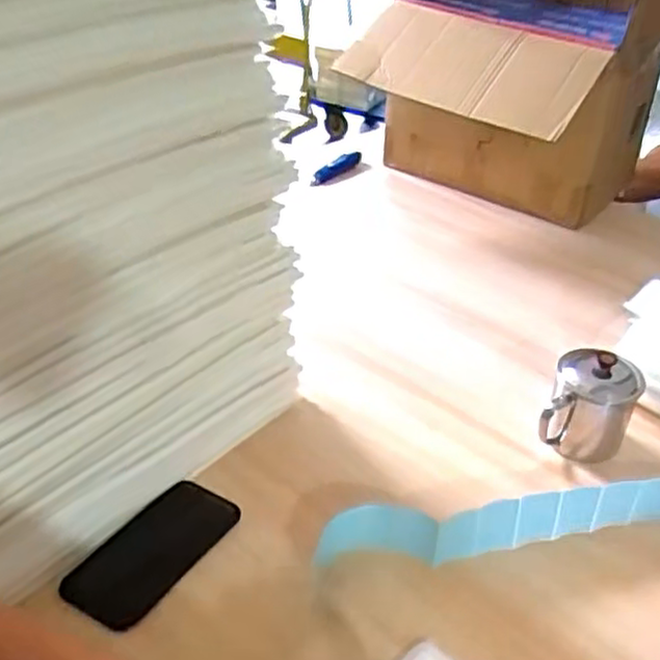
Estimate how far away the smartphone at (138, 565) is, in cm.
64.2
